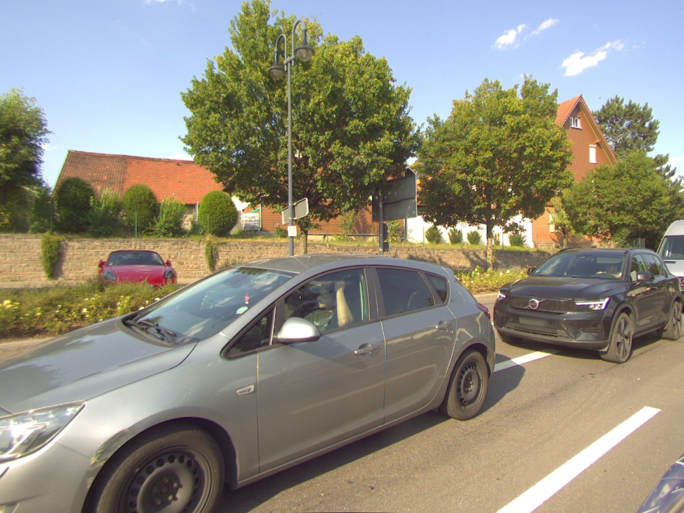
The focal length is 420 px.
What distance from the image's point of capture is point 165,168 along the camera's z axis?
4137cm

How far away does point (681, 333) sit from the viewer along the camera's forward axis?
7572 millimetres

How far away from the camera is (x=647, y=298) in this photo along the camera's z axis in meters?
6.42

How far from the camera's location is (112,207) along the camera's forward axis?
21020mm

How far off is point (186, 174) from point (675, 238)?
127ft

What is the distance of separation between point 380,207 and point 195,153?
6452 millimetres

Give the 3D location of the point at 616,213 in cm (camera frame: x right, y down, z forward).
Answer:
(1650, -251, 2526)

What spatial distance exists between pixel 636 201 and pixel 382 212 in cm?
1611

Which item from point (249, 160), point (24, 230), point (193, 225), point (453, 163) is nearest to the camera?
point (249, 160)

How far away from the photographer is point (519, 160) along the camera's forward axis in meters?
17.4

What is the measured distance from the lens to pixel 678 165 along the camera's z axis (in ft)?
120

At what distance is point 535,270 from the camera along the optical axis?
7.54 m

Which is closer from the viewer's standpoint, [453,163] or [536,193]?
[453,163]

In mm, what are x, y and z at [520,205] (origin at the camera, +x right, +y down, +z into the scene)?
(8212, -2260, 19386)

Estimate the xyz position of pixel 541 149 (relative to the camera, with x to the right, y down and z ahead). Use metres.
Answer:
(7.71, -3.97, 16.28)

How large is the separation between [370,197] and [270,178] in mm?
3244

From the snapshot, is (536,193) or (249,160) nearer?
(249,160)

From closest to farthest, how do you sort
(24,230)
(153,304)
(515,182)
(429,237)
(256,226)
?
(153,304)
(515,182)
(24,230)
(256,226)
(429,237)

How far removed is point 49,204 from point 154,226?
15.1 feet

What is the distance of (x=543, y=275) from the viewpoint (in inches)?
278

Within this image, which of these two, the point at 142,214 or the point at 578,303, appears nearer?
the point at 578,303

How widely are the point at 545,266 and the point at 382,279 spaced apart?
551cm

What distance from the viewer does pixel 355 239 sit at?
28.4 metres
